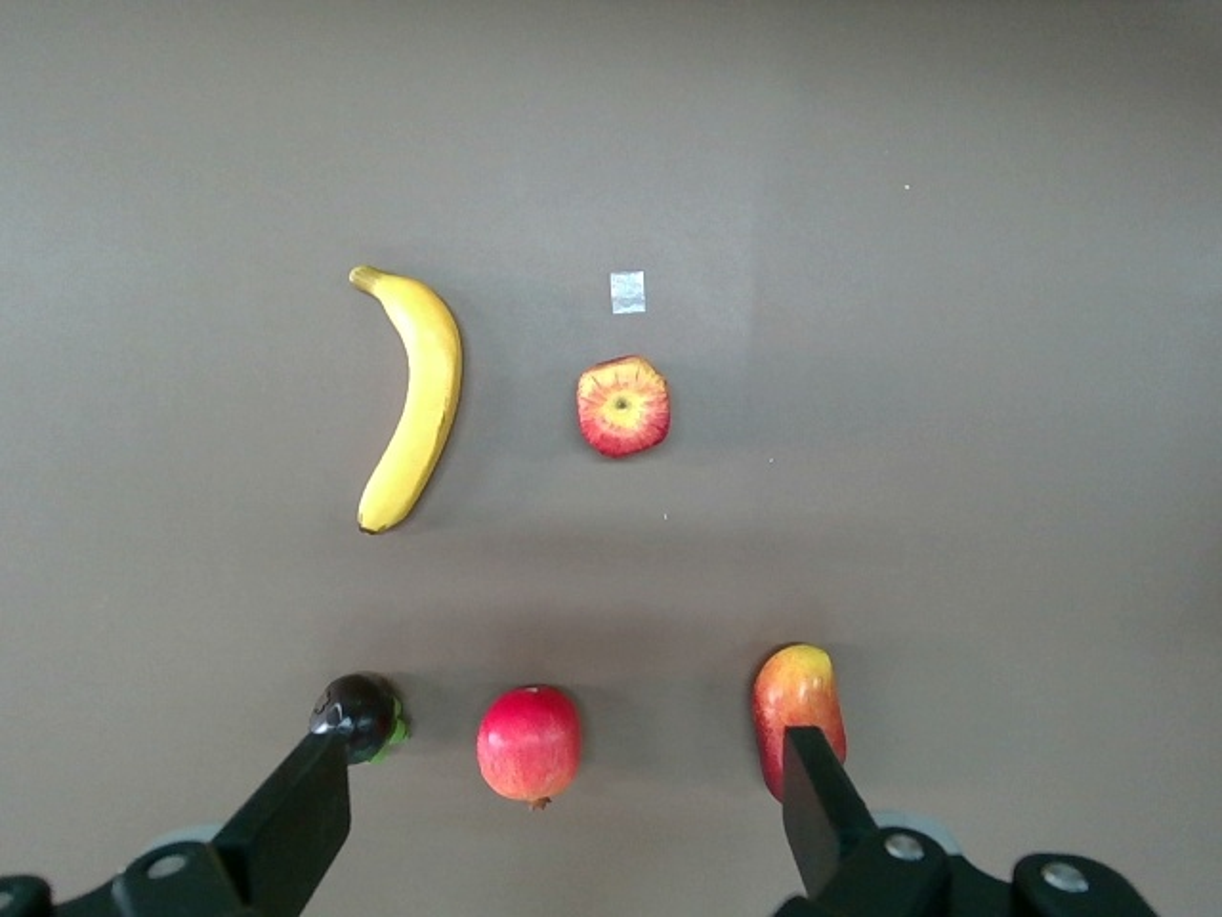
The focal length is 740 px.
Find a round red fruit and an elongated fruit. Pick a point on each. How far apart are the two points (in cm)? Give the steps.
Round red fruit: pixel (529, 742), depth ≈ 51.3 cm
Elongated fruit: pixel (800, 709), depth ≈ 52.7 cm
Gap across the image ≈ 19.3 cm
Depth gap = 52.7 − 51.3 = 1.4 cm
Distance = √(gap across the image² + depth gap²) = √(19.3² + 1.4²) = 19.4 cm
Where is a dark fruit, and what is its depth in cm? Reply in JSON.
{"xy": [359, 717], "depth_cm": 52.3}
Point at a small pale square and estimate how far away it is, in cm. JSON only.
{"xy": [629, 291], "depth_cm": 54.0}
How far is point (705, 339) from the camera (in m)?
0.544
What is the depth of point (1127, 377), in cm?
54.7
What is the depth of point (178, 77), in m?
0.522
